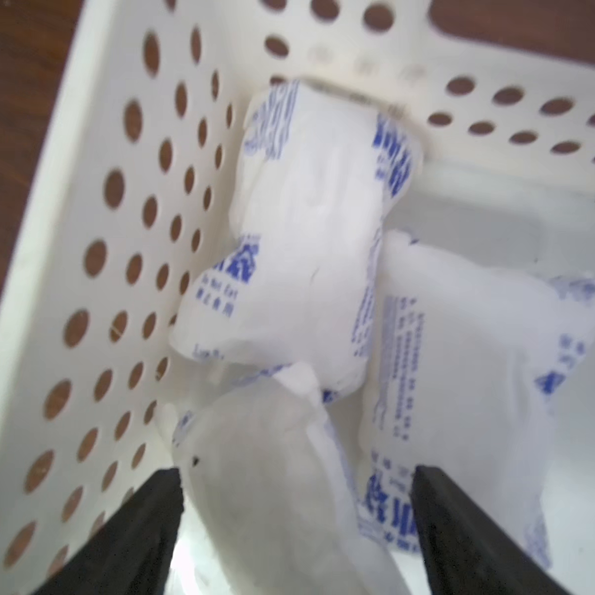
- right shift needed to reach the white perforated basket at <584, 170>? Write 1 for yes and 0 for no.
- 1
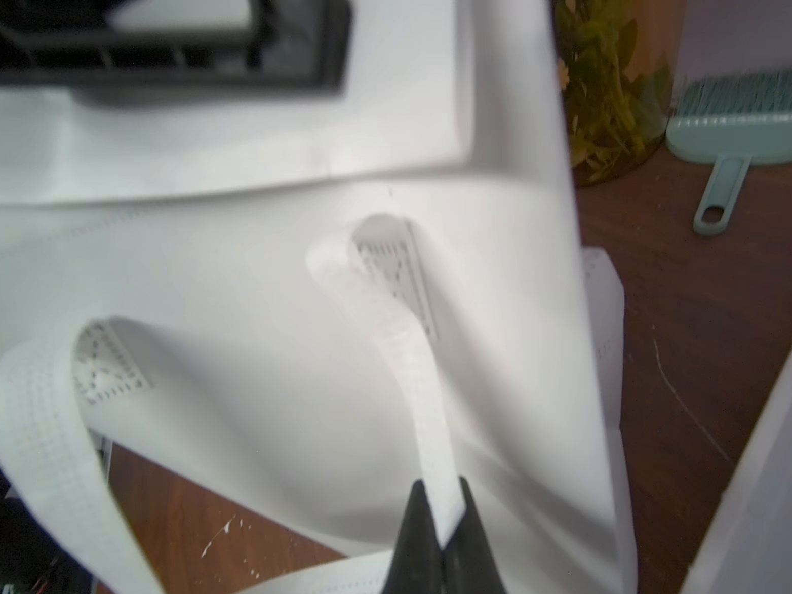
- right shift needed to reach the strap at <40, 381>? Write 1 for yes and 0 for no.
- 0
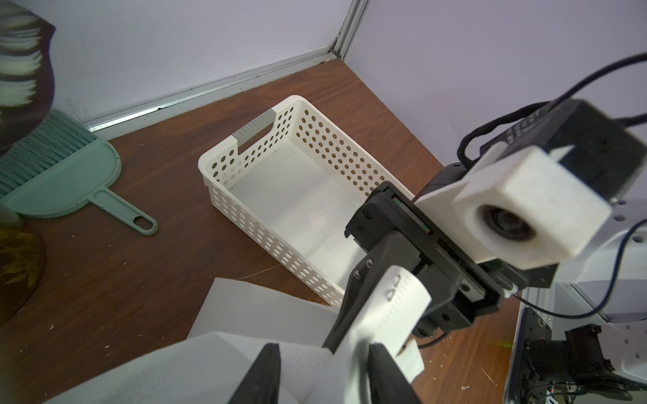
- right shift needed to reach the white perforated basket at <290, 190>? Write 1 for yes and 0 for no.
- 0
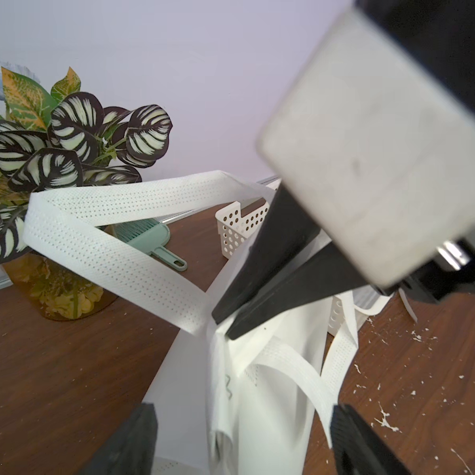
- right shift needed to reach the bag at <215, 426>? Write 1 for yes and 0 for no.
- 0
